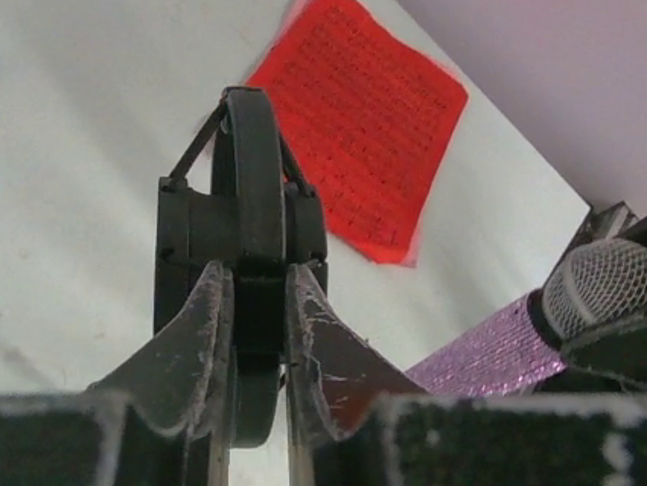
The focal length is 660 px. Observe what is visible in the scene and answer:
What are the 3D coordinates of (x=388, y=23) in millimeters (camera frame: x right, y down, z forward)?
(77, -260, 765)

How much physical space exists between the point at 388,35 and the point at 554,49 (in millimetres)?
196

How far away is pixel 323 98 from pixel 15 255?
1.107 feet

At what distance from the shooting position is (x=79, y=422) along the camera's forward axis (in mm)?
33

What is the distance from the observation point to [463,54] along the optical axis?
82.7cm

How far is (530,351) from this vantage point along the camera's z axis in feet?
1.086

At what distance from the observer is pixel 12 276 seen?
0.427m

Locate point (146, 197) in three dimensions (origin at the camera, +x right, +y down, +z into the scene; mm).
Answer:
(-139, -36, 504)

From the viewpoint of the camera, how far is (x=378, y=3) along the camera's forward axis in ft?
2.526

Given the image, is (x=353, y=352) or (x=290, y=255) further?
(x=290, y=255)

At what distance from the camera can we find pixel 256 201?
136mm

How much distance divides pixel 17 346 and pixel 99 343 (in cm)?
5.3

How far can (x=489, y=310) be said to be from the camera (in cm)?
64.3

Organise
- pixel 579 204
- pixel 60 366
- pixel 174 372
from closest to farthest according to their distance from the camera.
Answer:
pixel 174 372
pixel 60 366
pixel 579 204

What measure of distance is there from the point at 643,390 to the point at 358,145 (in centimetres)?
38.9

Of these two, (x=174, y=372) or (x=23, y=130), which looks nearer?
(x=174, y=372)

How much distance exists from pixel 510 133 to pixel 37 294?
572 millimetres

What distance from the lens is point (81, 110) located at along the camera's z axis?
50.7cm

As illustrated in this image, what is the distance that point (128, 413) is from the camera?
3.4cm

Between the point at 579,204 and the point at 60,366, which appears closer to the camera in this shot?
the point at 60,366

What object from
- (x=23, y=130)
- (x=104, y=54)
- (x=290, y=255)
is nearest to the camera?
(x=290, y=255)

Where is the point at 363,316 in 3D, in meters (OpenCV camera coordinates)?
(0.033, 0.062, 0.573)

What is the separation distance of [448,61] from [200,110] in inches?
14.05
